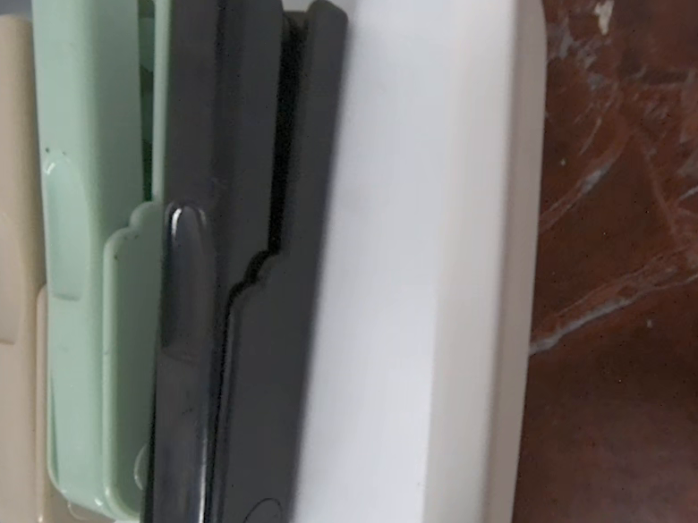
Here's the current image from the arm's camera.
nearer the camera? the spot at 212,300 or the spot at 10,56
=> spot at 212,300
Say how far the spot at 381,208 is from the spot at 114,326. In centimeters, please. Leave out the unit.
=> 7.4
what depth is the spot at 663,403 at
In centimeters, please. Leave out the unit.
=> 12.3
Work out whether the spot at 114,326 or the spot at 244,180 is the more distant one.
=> spot at 114,326
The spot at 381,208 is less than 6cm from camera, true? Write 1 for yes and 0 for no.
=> 0
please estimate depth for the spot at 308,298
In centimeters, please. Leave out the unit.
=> 16.1
